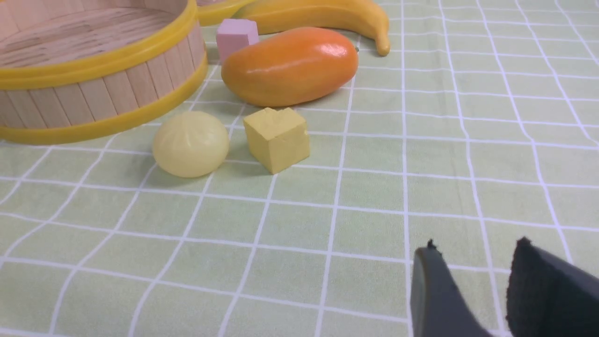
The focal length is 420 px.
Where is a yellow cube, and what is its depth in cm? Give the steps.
Position in the image: (275, 127)
Edge pixels: (266, 108), (289, 166)
Apparent size = sqrt((289 - 266)^2 + (166 - 108)^2) = 62 px
Actual size: about 4.8 cm
Depth = focal length * actual size / apparent size = 420 * 4.8 / 62 = 32.5 cm
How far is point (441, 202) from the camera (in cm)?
29.9
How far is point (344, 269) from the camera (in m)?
0.261
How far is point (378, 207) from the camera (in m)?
0.298
